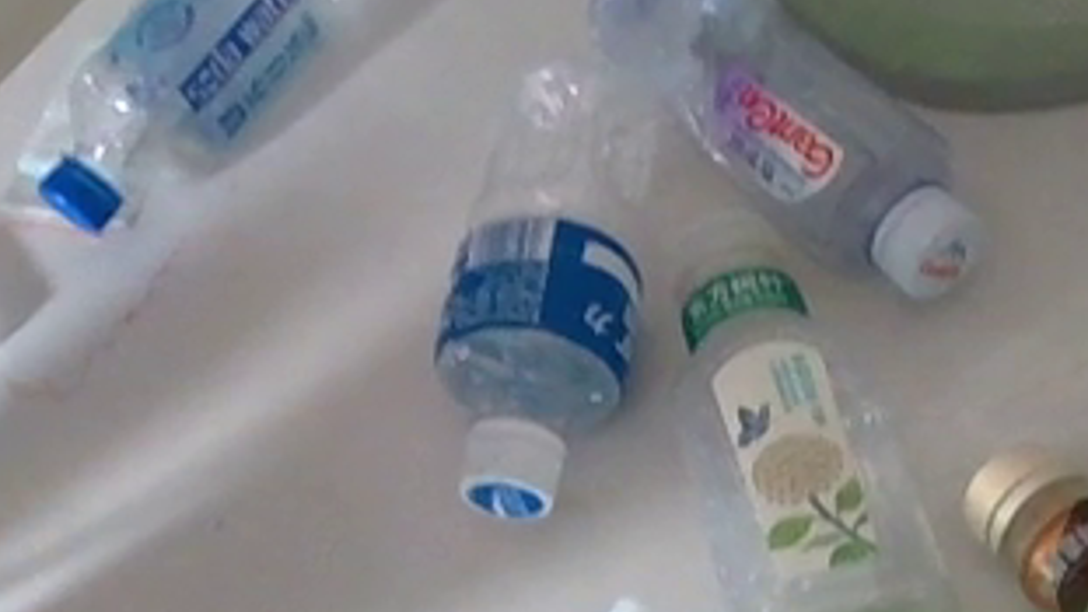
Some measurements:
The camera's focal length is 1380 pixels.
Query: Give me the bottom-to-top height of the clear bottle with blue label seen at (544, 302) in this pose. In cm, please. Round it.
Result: 6 cm
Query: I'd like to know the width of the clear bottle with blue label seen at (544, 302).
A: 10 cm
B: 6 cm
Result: B
